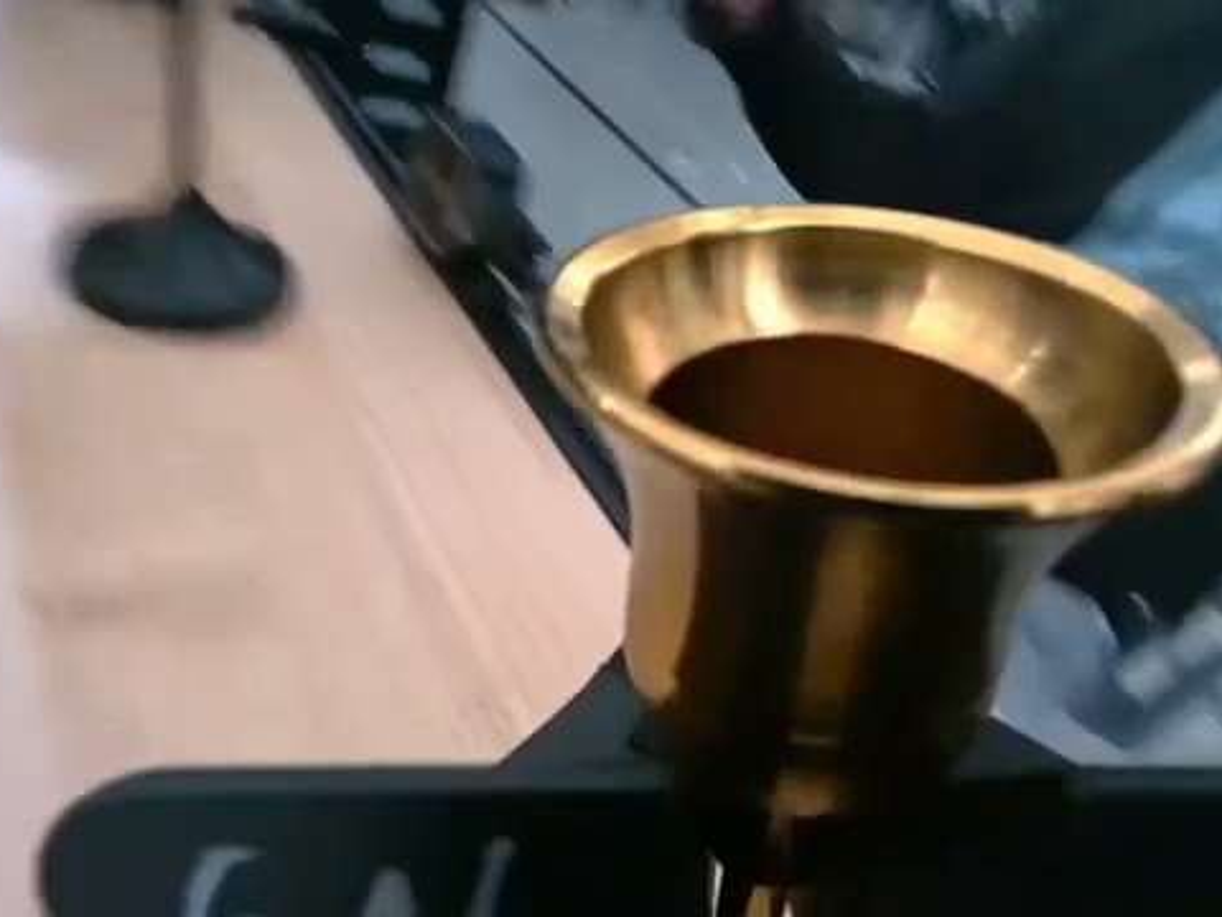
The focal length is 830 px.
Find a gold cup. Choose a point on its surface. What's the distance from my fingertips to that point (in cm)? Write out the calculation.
Where the fingertips would meet: at (737, 610), depth ~ 11.0 cm
Gold cup: at (889, 393), depth ~ 8.7 cm
Forward = object depth - fingertip depth = 8.7 - 11.0 = -2.3 cm
Right of the fingertips ~ 1.4 cm
Down from the fingertips ~ -2.7 cm
Total distance = sqrt(forward**2 + right**2 + down**2) = sqrt((-2.3)**2 + 1.4**2 + (-2.7)**2) = 3.8 cm
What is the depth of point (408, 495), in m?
0.246
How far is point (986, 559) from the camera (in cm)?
5.5
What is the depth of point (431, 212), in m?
0.327
